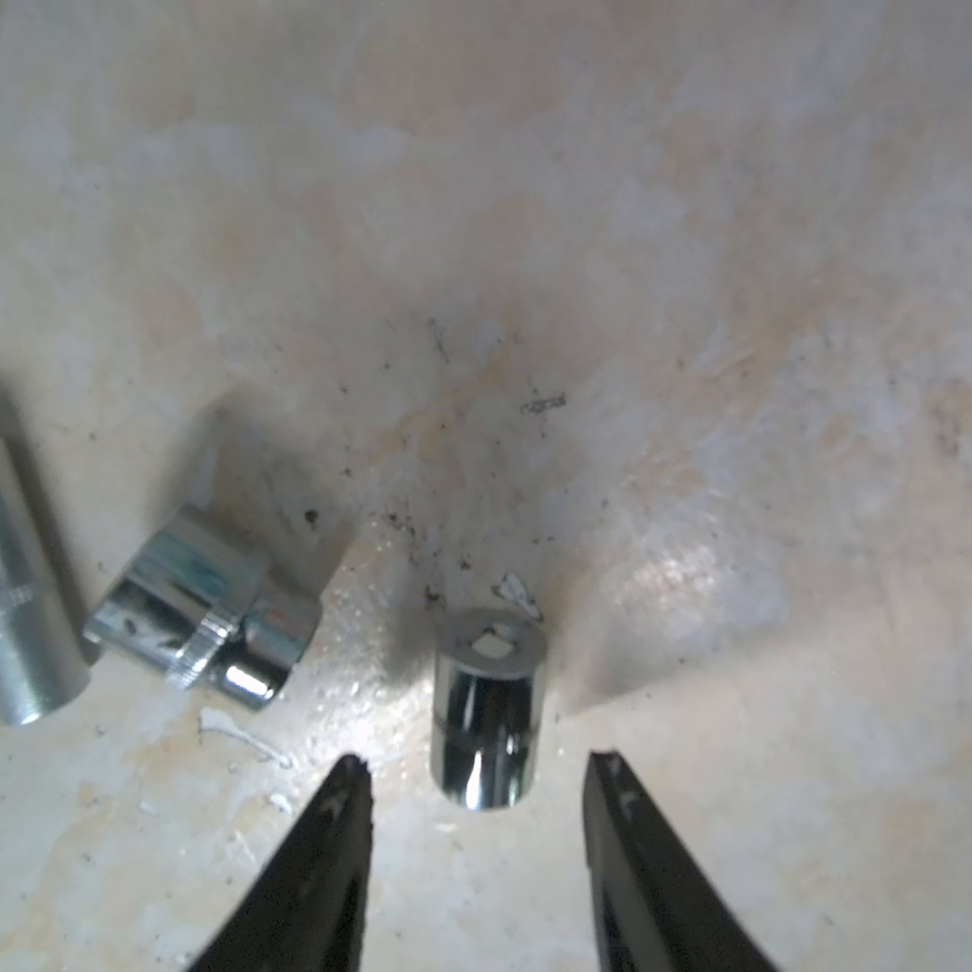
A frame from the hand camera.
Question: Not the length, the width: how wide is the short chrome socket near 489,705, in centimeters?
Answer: ~1.9 centimeters.

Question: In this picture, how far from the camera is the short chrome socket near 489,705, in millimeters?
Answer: ~88 millimeters.

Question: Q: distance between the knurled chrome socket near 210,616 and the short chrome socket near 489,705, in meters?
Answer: ~0.046 meters.

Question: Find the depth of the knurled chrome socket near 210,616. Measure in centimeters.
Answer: ~8.5 centimeters.

